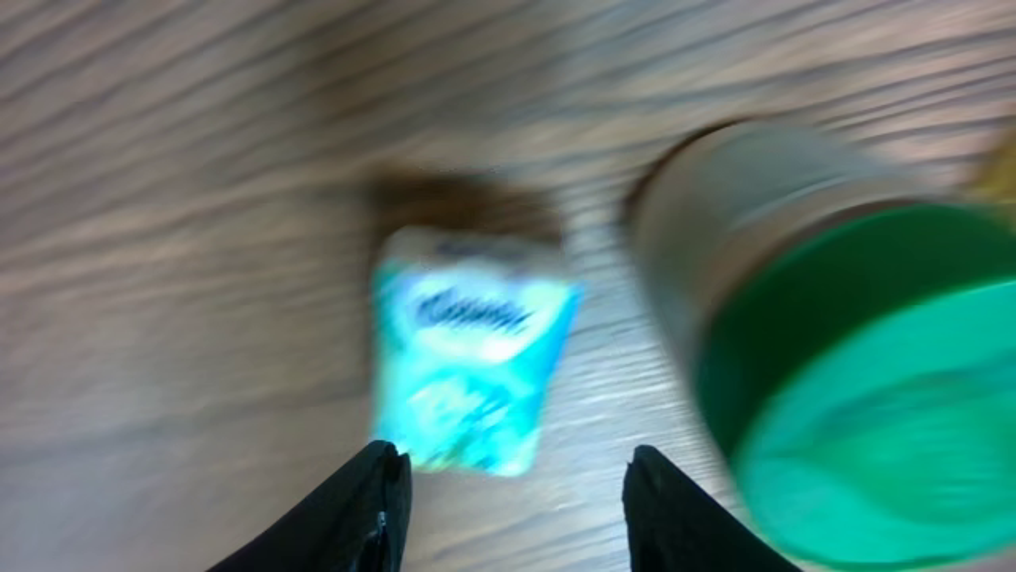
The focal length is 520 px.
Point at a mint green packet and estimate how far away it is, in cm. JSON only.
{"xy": [478, 293], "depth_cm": 12.3}
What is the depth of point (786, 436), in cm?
7.8
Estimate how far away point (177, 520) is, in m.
0.219
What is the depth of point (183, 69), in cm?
12.7
